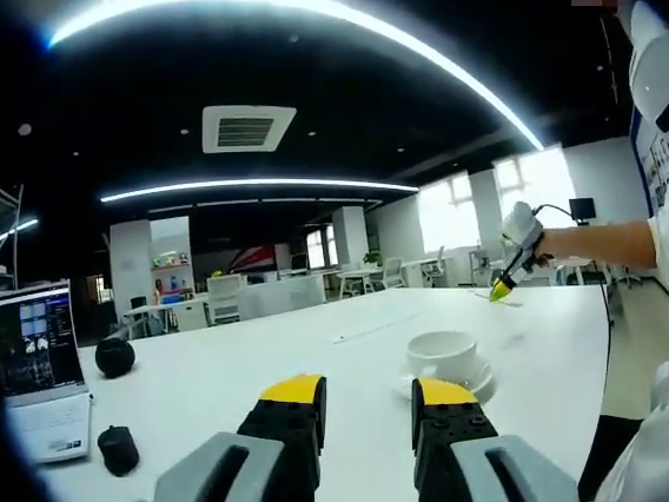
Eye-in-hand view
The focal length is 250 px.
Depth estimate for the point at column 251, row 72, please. 1633 millimetres
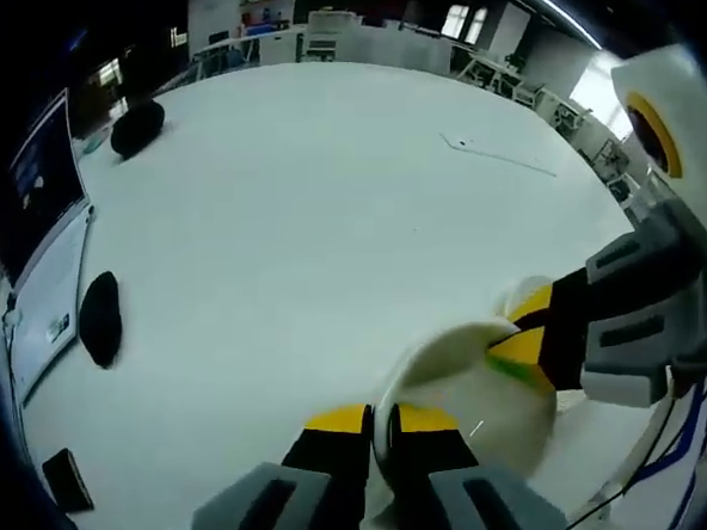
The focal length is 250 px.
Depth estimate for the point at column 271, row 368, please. 172 millimetres
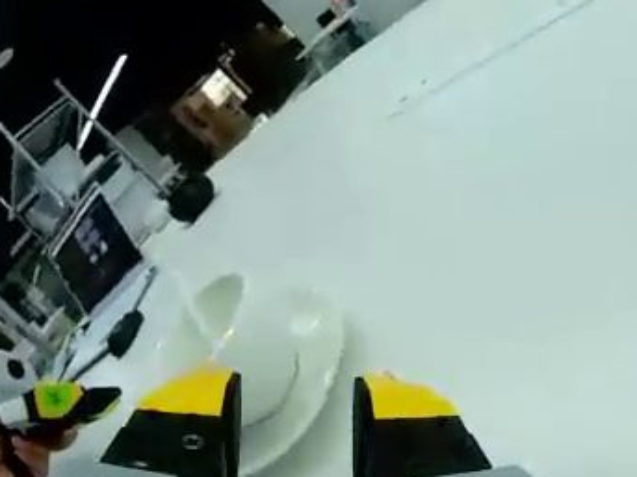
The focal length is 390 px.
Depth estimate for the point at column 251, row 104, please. 5277 millimetres
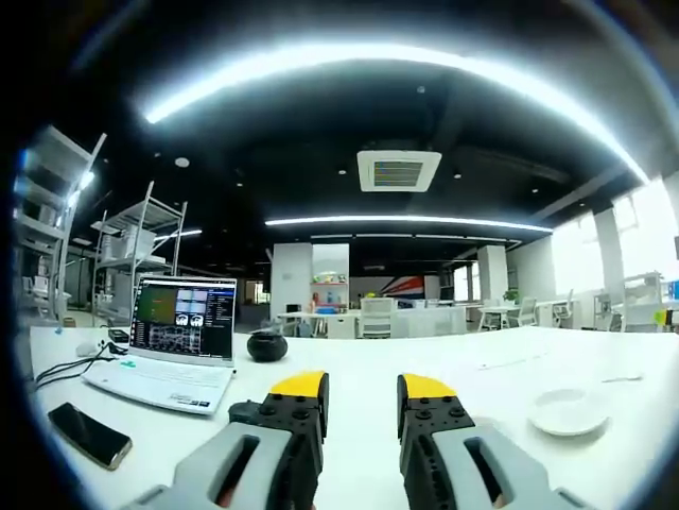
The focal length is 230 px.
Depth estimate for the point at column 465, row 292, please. 5390 millimetres
